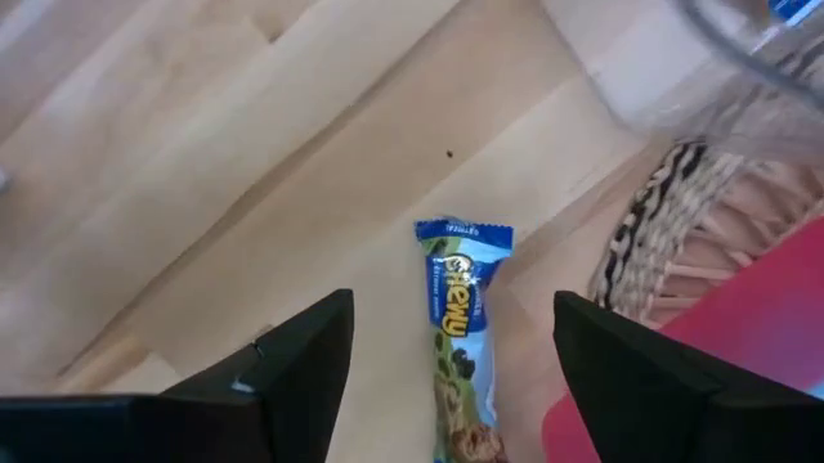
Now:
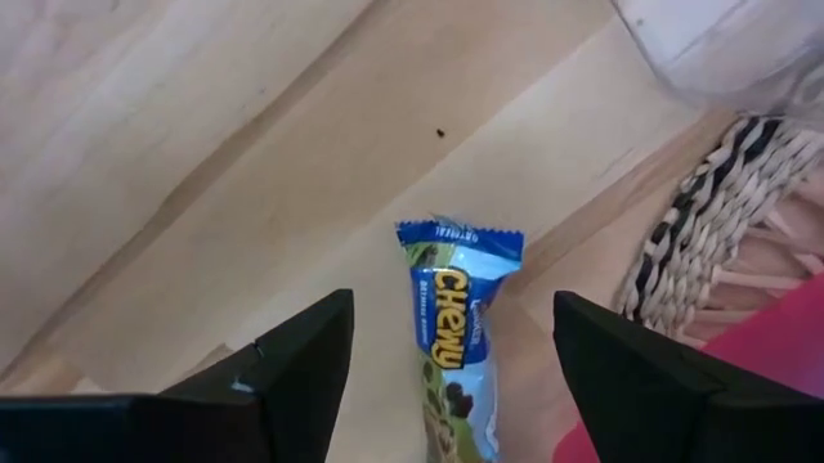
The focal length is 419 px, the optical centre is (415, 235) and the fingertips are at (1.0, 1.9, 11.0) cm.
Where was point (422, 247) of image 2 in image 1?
[435, 241]
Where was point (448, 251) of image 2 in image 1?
[456, 242]
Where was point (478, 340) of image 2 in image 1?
[479, 311]
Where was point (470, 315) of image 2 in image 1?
[472, 290]
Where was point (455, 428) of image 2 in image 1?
[461, 389]
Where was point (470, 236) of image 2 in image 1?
[472, 230]
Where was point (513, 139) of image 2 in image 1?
[504, 159]
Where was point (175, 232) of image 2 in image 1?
[240, 228]
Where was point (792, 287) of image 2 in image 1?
[727, 277]
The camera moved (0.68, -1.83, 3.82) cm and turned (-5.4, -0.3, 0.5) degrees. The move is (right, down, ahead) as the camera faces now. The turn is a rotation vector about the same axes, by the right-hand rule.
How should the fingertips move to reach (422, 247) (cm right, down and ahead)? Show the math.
Match in image 1: (435, 241)
Lens distortion: small
Without the rotation = (435, 241) rotated by (5.4, 0.3, -0.5) degrees = (437, 201)
Parallax in y = 201 - 247 = -46 px
Pixels from centre = 201 - 235 = -34 px
Depth = (focal length * move down - pixels from centre * move ahead) / parallax = (419 * (-1.83) - (-34) * 3.82) / (-46) = (-766.77 - (-129.88)) / (-46) = -636.89 / (-46) = 13.8 cm
Right of the camera = (x - centre x) * depth / focal length = (422 - 415) * 13.8 / 419 = 0.2 cm
Down from the camera = (y - centre y) * depth / focal length = (247 - 235) * 13.8 / 419 = 0.4 cm
Offset = (right, down, depth) - fingertips = (0.2, 0.4, 13.8) - (1.0, 1.9, 11.0) = (-0.8, -1.5, 2.8) cm
Would closing now pinch that exact spot? no
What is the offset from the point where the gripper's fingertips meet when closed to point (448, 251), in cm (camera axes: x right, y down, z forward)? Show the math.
Match in image 1: (456, 242)
Lens distortion: small
Without the rotation = (456, 242) rotated by (5.4, 0.3, -0.5) degrees = (458, 202)
Parallax in y = 202 - 251 = -49 px
Pixels from centre = 202 - 235 = -33 px
Depth = (focal length * move down - pixels from centre * move ahead) / parallax = (419 * (-1.83) - (-33) * 3.82) / (-49) = (-766.77 - (-126.06)) / (-49) = -640.71 / (-49) = 13.1 cm
Right of the camera = (x - centre x) * depth / focal length = (448 - 415) * 13.1 / 419 = 1.0 cm
Down from the camera = (y - centre y) * depth / focal length = (251 - 235) * 13.1 / 419 = 0.5 cm
Offset = (right, down, depth) - fingertips = (1.0, 0.5, 13.1) - (1.0, 1.9, 11.0) = (0.0, -1.4, 2.1) cm
Would closing now pinch that exact spot? no
